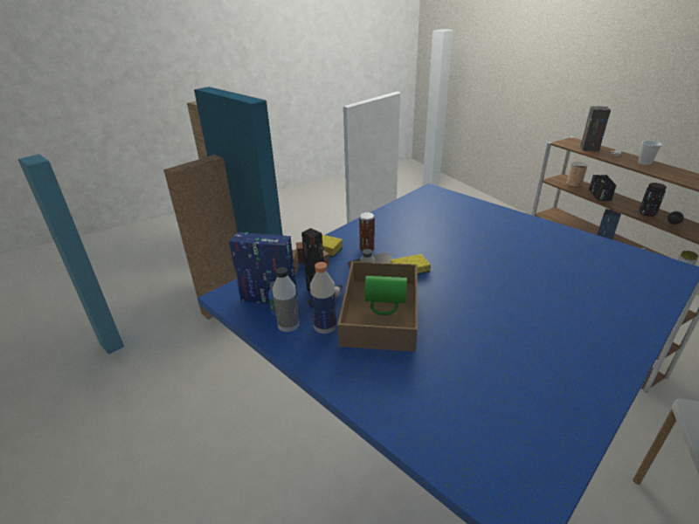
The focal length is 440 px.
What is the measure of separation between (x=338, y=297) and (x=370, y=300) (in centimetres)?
13.5

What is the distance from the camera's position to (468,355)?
112.5 cm

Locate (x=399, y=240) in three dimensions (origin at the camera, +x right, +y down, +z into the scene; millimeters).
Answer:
(184, -78, 1624)

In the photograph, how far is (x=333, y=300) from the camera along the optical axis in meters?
1.167

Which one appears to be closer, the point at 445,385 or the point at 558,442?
the point at 558,442

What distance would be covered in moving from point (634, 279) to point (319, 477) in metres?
1.370

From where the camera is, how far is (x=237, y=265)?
1268 millimetres

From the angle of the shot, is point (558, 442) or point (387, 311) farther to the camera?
point (387, 311)

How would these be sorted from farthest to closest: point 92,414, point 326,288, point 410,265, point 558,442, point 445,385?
point 92,414 > point 410,265 > point 326,288 > point 445,385 > point 558,442

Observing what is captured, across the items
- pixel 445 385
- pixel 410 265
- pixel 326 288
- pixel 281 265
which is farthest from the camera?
pixel 410 265

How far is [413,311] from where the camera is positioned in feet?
4.177

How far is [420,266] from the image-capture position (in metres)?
1.419

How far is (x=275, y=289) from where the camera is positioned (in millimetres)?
1154

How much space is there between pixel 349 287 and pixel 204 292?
1.512 metres

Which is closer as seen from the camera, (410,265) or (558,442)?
(558,442)

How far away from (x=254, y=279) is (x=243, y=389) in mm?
1117

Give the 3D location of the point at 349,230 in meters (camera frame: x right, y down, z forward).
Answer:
(0.002, -0.122, 1.701)

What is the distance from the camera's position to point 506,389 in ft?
3.378

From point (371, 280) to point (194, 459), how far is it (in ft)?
4.094

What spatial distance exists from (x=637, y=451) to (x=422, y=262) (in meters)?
1.324

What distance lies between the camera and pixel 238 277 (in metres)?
1.290

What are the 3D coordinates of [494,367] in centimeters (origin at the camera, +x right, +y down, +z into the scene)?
(35.7, 25.8, 108.8)

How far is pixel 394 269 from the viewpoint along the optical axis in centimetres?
136.4
